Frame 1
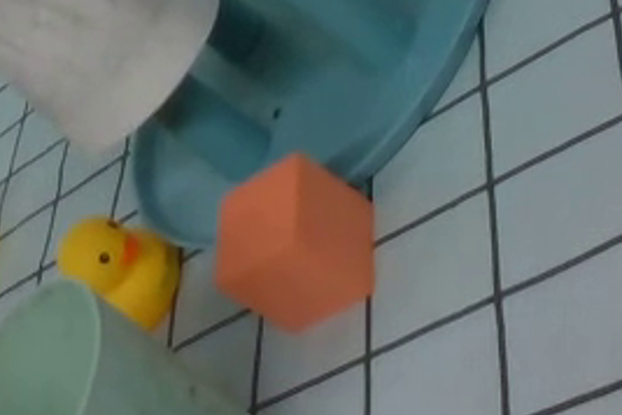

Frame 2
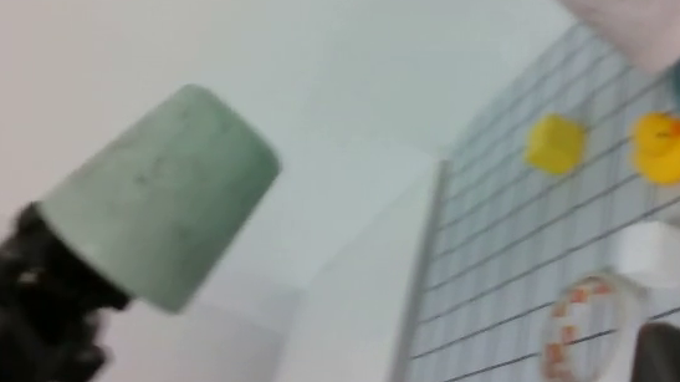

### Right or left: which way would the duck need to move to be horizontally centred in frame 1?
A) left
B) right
B

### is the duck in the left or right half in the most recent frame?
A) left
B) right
B

